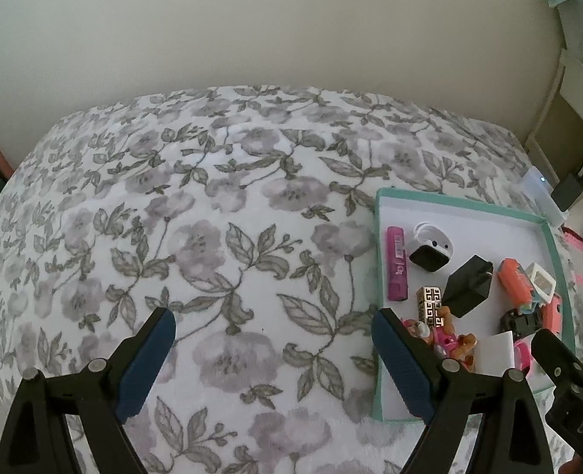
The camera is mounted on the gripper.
Point 336,338 appears at a camera distance of 226 mm.
The real-world distance between point 336,338 and point 155,393 is approximately 180 mm.
Looking at point 155,393 and point 124,218, the camera sits closer to point 155,393.
Along the camera's viewing axis, point 205,67 is 474 mm out.
From the lens, point 392,355 is about 91 mm away.
The distance between the lens and point 174,436 is 170 mm.
